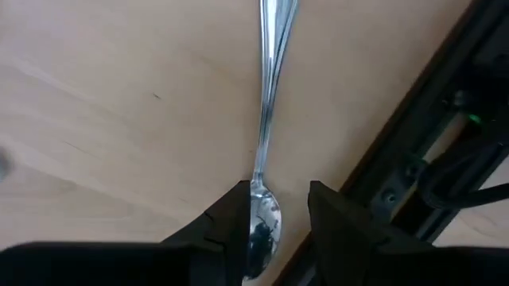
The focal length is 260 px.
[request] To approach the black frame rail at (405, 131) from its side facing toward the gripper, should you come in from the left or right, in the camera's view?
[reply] left
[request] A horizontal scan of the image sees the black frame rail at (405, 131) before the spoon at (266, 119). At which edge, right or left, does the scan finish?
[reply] left
